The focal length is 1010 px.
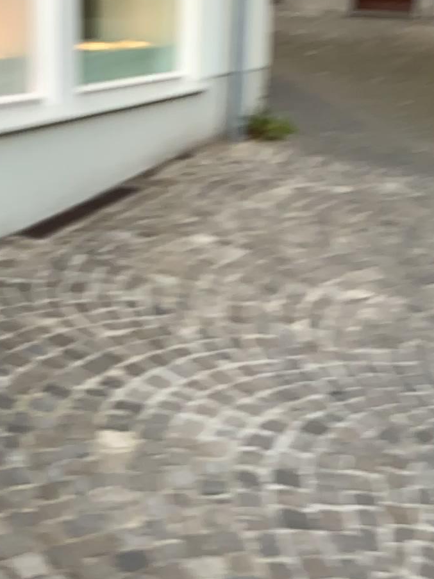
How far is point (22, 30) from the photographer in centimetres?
467

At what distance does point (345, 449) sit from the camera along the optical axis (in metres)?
2.97

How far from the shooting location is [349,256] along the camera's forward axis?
4531mm

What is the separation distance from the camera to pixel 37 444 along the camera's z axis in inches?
112

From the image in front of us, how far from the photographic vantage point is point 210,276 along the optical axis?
418 cm

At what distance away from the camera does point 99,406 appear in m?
3.09

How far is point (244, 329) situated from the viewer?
12.2 feet

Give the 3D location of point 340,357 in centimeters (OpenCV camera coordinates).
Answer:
(43, 24, 357)

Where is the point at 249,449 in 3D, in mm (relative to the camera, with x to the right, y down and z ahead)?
(92, 456, 2922)

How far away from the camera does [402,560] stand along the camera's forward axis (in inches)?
98.3

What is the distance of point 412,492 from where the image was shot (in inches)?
110
